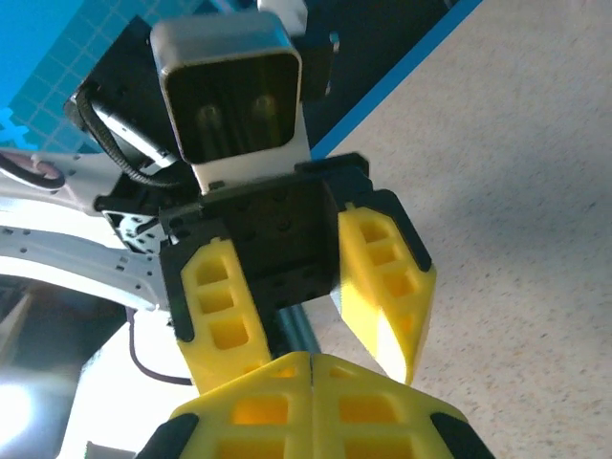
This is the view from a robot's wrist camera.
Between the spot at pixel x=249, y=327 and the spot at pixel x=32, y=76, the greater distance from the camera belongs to the spot at pixel x=32, y=76.
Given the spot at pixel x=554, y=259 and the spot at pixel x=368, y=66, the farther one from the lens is the spot at pixel x=368, y=66.
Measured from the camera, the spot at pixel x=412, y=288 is 130 millimetres away.
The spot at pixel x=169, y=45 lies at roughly 112 millimetres from the camera.
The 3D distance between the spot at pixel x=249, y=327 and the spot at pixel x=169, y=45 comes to 90 millimetres.
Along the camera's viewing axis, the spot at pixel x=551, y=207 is 347 millimetres out.
